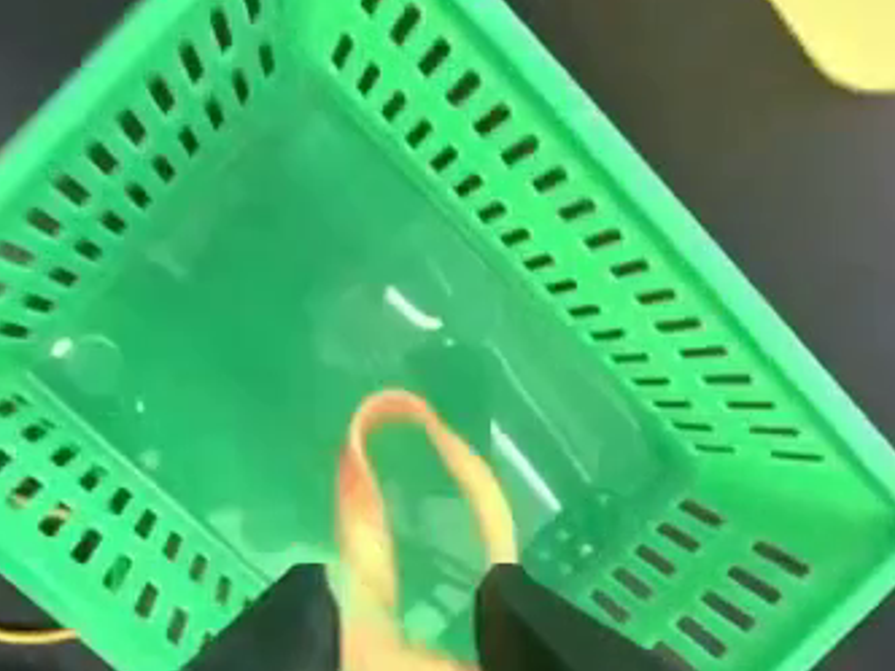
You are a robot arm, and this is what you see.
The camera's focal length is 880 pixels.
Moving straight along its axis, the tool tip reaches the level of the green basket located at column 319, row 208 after 3.6 in.
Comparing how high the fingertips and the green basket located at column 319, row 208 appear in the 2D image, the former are lower.
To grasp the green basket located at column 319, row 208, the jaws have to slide left.
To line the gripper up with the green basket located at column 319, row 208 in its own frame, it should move 0.6 in to the left and 1.6 in up.
